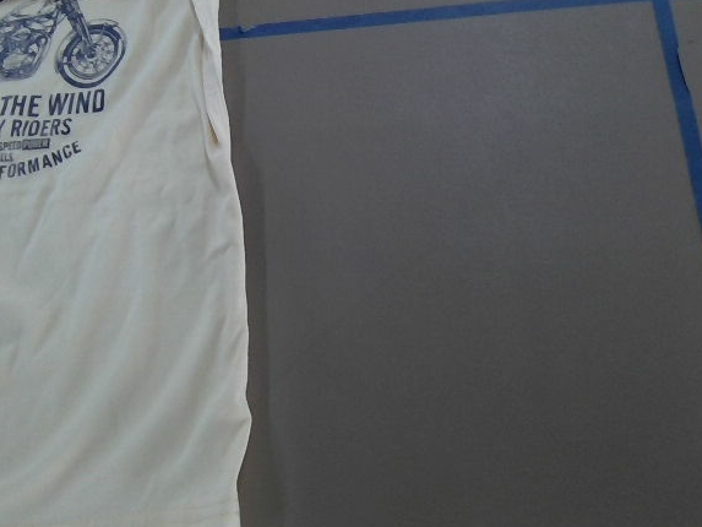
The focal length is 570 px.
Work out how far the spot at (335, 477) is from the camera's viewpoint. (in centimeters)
Roughly 28.6 centimeters from the viewpoint.
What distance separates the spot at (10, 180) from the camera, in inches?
The depth is 13.8 inches.
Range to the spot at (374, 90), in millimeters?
353 millimeters from the camera.
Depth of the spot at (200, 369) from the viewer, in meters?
0.303 meters, roughly.
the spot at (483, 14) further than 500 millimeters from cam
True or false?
False.
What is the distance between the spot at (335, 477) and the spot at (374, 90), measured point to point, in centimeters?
The distance is about 22.7 centimeters.
